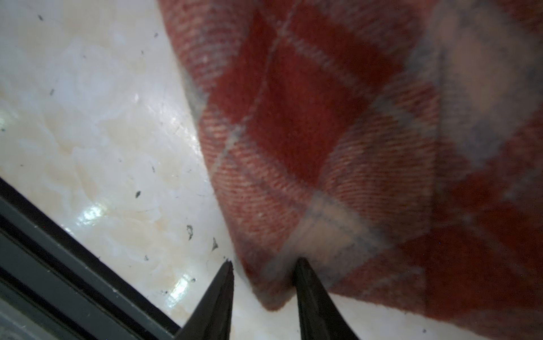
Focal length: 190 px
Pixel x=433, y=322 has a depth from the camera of 10.5 centimetres.
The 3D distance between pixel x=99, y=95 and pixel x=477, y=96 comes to 15.3 centimetres.
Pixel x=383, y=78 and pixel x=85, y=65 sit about 12.3 centimetres from each other.
